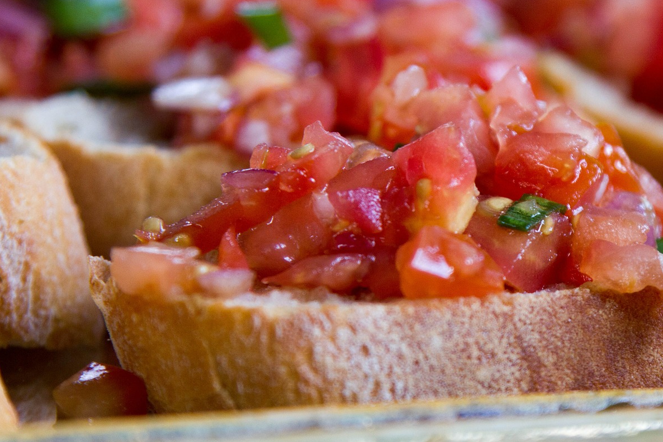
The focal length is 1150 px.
[request] Longest side of the red tomato chunk at column 101, row 393 — how long, in millimetres?
[reply] ~11 mm
[request] Longest side of the tomato skin piece at column 446, row 266 — how long, in millimetres?
[reply] ~12 mm
[request] What's the range from the camera to the red tomato chunk at column 101, row 393, in millimetres?
[reply] ~135 mm
[request] Where along the depth axis is the tomato topping pile at column 434, row 181, counting from the camera, in millimetres?
[reply] ~131 mm
[request] Depth reading at the tomato skin piece at column 446, row 266, in millimetres?
[reply] ~129 mm
